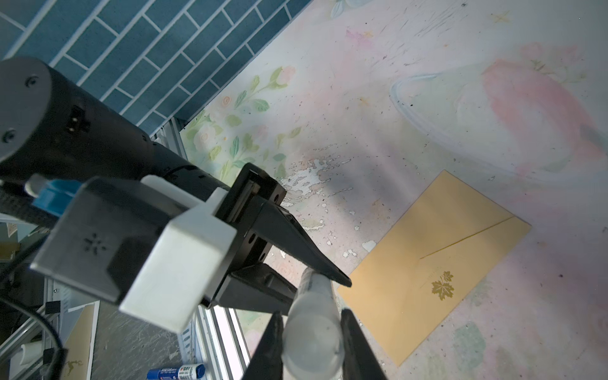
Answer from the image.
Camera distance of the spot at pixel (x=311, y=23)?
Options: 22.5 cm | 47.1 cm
47.1 cm
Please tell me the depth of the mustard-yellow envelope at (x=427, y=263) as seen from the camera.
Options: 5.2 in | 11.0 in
11.0 in
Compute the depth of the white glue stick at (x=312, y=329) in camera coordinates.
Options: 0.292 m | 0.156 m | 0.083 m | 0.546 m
0.083 m
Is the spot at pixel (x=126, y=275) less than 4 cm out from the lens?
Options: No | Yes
No
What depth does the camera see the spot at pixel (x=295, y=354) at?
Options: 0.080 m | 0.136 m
0.080 m
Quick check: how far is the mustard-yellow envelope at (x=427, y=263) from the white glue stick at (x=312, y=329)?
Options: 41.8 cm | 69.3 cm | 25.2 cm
25.2 cm
